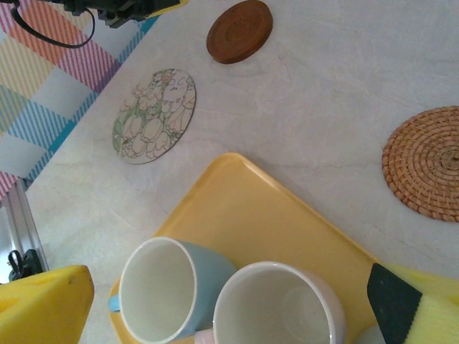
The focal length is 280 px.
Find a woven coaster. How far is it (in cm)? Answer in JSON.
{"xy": [421, 150], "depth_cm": 25.7}
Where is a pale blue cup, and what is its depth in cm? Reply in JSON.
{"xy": [173, 281], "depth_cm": 29.2}
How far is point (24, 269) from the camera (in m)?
0.488
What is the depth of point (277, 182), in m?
0.310
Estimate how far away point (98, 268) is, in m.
0.418
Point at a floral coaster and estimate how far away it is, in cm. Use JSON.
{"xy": [153, 118], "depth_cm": 47.0}
